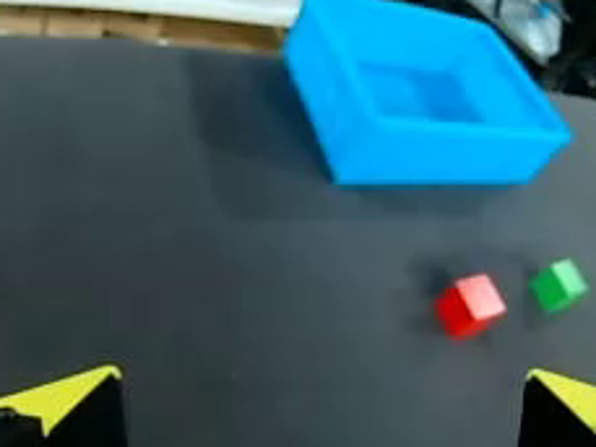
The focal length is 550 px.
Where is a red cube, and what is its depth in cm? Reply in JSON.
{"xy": [469, 305], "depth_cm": 34.4}
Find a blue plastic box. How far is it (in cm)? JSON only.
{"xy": [417, 97], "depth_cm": 54.0}
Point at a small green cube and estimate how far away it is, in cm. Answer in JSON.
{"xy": [555, 287], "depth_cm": 40.3}
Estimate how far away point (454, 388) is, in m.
0.327
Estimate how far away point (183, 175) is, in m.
0.356
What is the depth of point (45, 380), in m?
0.229
